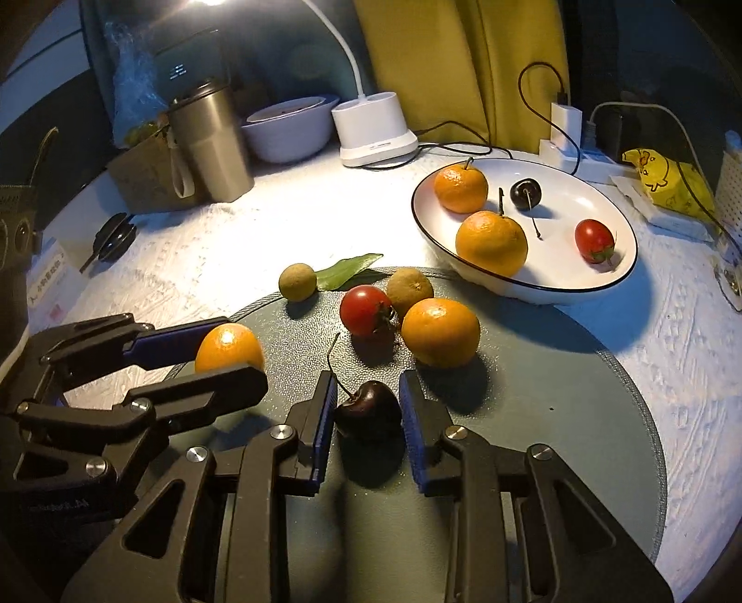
**Were the wrist camera rolled upside down about its lens axis, would the red cherry tomato at pixel (364,306) show up to the left or right of the dark cherry at pixel (527,187)?**
Right

**Suppose you tipped the photo onto its side so its top edge faced right. Which of the dark cherry at pixel (527,187) or the red cherry tomato at pixel (364,306) would sit nearer the right edge?**
The dark cherry

**Sorting the red cherry tomato at pixel (364,306) and the dark cherry at pixel (527,187) by pixel row counted from the top, smallest first, which ends up first in the list: the dark cherry at pixel (527,187) or the red cherry tomato at pixel (364,306)?**
The dark cherry

**Using column numbers that increase to the right, is the column of the red cherry tomato at pixel (364,306) the smaller number compared with the dark cherry at pixel (527,187)?**
Yes

**To slide the white plate at pixel (555,275) to the nearest side edge of the photo, which way should it move, right or left?**
Right

